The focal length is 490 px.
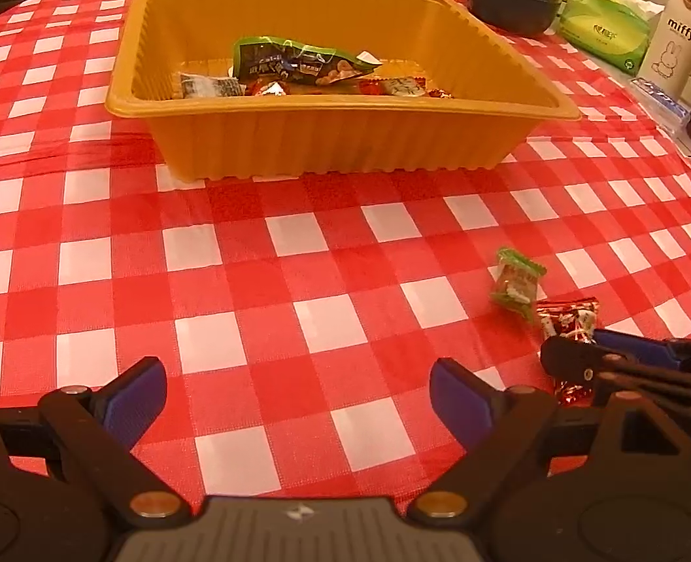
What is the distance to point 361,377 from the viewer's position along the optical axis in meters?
0.213

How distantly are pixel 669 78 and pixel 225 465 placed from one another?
2.159ft

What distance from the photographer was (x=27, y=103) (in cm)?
29.9

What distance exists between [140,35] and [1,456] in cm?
27.6

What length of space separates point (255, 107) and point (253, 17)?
0.667 ft

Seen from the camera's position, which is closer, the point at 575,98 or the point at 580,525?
the point at 580,525

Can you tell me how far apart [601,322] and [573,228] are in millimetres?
79

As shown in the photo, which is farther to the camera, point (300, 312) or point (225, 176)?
point (225, 176)

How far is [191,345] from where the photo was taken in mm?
206

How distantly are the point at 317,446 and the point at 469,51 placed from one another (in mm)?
327

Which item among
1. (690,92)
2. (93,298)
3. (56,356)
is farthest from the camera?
(690,92)

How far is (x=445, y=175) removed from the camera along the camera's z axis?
315 millimetres

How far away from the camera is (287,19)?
1.206ft

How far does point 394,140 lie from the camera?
10.90 inches

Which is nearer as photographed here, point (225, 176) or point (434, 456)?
point (434, 456)

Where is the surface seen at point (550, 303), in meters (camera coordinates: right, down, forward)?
(0.117, 0.014, 0.262)

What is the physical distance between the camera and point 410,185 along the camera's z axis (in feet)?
0.992

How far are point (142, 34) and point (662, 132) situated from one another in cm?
51.6

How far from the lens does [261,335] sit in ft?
0.710

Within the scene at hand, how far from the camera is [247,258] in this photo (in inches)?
9.57

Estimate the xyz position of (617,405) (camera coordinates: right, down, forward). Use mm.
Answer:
(56, 26, 87)

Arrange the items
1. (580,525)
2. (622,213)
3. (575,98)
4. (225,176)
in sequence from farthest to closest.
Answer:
(575,98) > (622,213) > (225,176) > (580,525)

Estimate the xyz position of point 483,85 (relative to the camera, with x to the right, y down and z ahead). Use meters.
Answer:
(0.110, -0.150, 0.348)
